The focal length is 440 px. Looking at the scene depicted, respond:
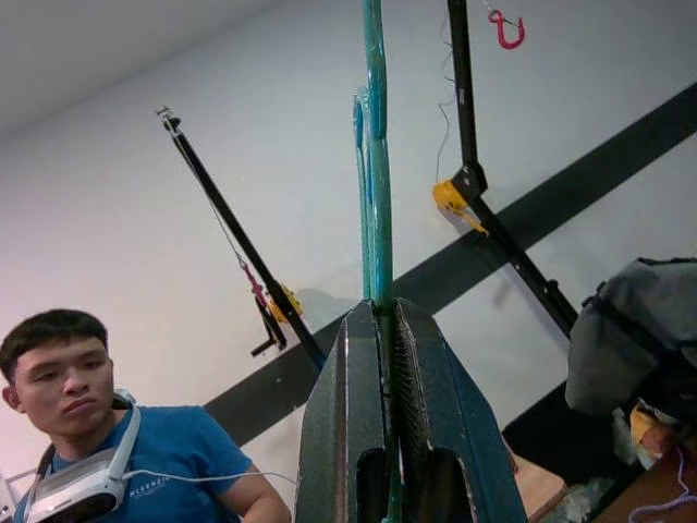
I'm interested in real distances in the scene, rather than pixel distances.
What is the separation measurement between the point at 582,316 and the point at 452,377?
77.1 cm

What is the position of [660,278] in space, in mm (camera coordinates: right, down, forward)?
(461, 36, 639)

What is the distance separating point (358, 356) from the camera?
79 millimetres

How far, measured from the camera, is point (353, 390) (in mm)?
72

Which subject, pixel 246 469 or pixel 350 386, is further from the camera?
pixel 246 469

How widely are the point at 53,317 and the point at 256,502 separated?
0.576 m

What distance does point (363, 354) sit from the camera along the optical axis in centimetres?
8.0

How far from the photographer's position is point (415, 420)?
0.236ft

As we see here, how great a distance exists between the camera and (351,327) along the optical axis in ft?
0.286

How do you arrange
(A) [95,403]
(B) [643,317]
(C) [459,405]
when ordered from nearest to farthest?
(C) [459,405] → (B) [643,317] → (A) [95,403]

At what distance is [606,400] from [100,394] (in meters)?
0.964

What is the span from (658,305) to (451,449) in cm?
74.8

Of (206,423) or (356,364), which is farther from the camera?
(206,423)

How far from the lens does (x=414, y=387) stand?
0.251 ft

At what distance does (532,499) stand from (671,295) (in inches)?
20.65

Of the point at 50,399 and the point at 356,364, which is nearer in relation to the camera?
the point at 356,364

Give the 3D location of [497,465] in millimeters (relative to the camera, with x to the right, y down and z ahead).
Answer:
(22, 31, 64)

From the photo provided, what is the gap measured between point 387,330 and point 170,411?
105.2 cm

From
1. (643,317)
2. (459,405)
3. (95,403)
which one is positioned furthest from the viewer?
(95,403)

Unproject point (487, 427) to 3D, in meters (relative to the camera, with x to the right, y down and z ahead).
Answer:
(0.022, 0.027, 0.069)

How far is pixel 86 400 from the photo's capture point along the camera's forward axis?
0.890 m

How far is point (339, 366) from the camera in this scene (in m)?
0.079

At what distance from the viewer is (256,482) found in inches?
37.55
